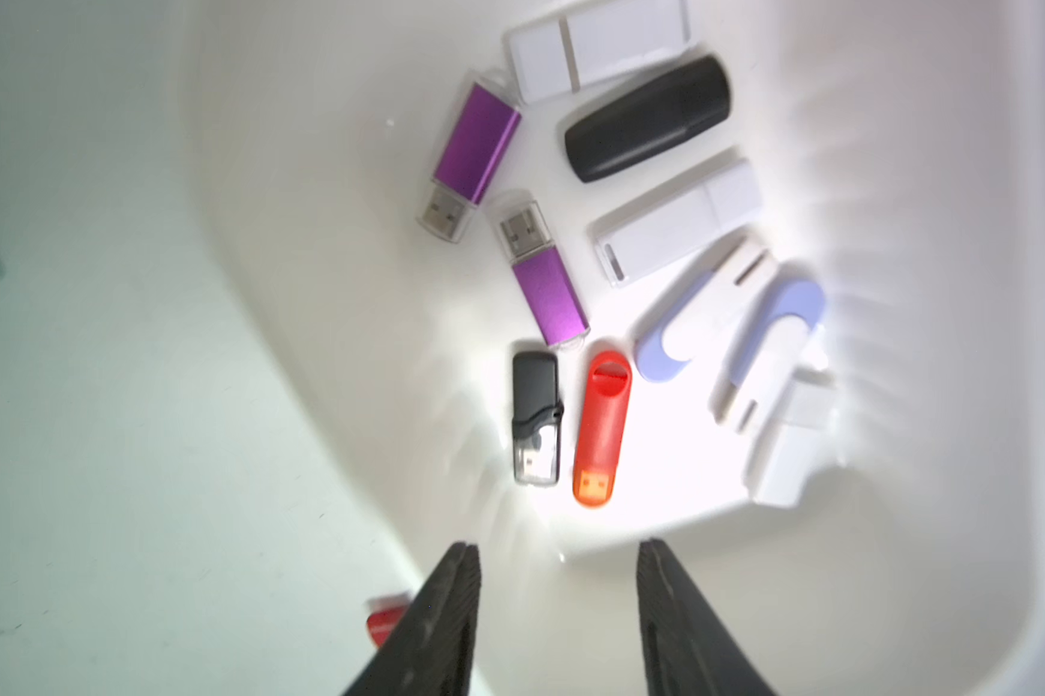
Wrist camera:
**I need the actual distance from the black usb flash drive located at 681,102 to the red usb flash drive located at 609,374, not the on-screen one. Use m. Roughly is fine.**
0.09 meters

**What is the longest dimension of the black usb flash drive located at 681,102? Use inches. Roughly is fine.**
2 inches

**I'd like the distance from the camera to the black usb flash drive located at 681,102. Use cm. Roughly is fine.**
12 centimeters

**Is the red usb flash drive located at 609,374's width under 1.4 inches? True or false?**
True

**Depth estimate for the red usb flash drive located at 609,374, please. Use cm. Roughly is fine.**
16 centimeters

